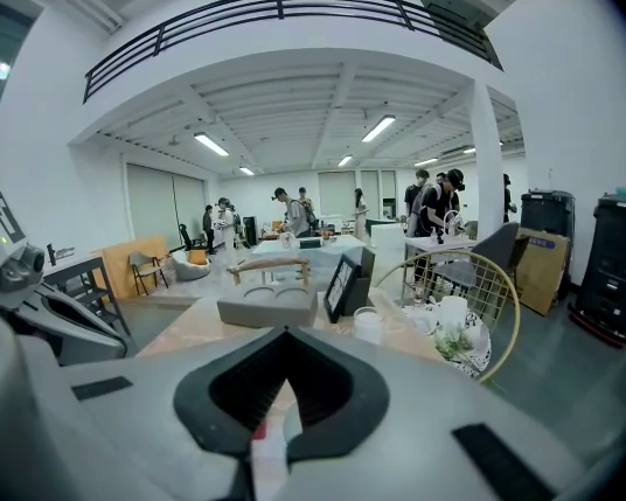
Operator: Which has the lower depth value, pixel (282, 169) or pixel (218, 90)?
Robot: pixel (218, 90)
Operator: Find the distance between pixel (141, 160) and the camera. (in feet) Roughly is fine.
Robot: approximately 7 ft
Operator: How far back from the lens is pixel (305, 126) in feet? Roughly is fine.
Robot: approximately 10 ft
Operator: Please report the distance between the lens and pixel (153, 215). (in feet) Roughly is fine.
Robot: approximately 9 ft
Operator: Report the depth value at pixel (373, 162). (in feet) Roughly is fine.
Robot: approximately 16 ft
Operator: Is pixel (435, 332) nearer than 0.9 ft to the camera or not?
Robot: no
